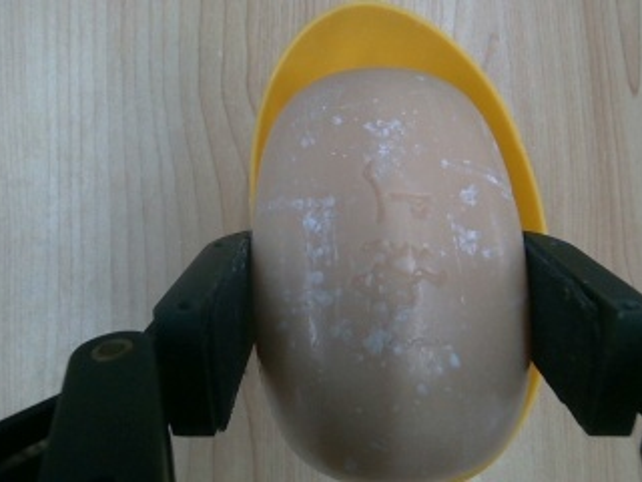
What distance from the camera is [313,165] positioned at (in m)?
0.083

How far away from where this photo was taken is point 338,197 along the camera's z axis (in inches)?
3.07

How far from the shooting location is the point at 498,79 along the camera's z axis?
0.554 feet

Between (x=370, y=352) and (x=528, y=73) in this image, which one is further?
(x=528, y=73)

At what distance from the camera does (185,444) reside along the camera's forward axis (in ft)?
0.537

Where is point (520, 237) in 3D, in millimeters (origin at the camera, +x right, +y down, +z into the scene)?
(42, -1, 88)

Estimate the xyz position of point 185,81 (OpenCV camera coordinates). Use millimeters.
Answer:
(-52, -61, 171)

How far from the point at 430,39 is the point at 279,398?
83 millimetres

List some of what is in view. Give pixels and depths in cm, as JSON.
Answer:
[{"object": "pale beige speckled egg", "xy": [392, 292], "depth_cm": 7.0}]

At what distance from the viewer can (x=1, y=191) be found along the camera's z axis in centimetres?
17.1

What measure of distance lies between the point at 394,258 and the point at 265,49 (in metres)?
0.130

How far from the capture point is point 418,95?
8.7cm

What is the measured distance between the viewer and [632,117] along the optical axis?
0.548ft

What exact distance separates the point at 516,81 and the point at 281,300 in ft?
0.473

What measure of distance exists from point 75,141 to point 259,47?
7.9 centimetres

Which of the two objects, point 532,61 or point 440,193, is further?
point 532,61

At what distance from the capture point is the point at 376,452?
7.2cm

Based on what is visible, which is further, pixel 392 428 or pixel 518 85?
pixel 518 85
